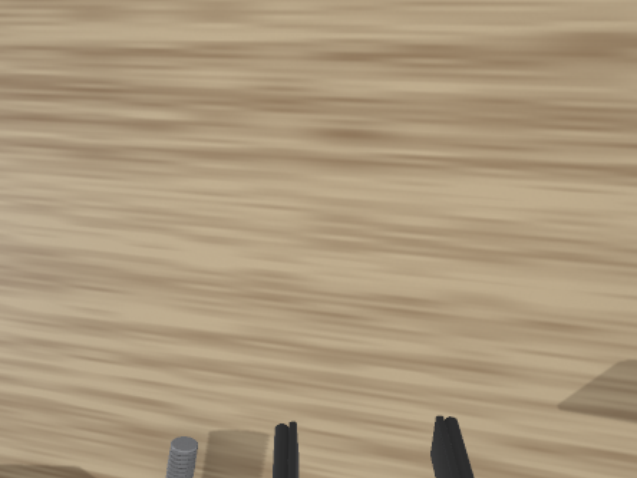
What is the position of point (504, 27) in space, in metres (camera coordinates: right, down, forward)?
(0.044, -0.049, 0.127)

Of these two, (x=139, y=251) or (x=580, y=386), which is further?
(x=139, y=251)

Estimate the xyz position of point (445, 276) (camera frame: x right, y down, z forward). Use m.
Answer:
(0.032, 0.010, 0.136)

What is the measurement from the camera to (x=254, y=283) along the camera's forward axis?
14.8cm

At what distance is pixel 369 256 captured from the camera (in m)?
0.140

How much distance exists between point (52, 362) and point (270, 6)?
0.123 meters

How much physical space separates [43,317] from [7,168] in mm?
46

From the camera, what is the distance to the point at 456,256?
13.5 centimetres

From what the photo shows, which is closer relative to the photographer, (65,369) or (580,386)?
(580,386)

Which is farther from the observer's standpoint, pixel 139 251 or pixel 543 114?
pixel 139 251

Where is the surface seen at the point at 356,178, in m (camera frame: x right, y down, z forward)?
(0.010, -0.015, 0.139)

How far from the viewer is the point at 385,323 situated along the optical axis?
14.1 centimetres

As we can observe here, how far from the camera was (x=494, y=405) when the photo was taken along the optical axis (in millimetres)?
137

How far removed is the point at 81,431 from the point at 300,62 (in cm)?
12.9

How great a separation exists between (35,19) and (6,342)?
0.098 meters

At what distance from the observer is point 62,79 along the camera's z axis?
6.08 inches

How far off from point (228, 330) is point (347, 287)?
0.037m

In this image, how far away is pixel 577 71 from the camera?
12.4 cm

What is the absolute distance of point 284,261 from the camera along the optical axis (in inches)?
5.73

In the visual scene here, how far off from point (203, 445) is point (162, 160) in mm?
84

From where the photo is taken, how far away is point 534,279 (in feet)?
0.431
